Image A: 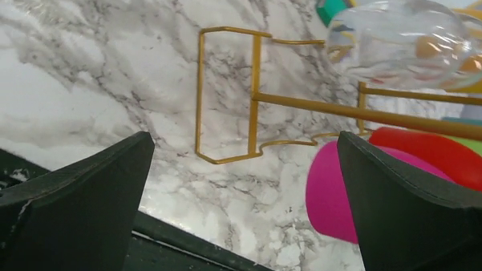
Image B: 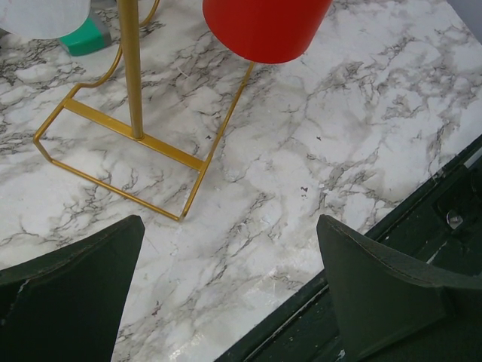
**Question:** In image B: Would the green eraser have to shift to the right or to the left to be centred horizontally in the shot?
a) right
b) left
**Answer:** a)

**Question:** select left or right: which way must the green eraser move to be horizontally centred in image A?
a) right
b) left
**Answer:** b)

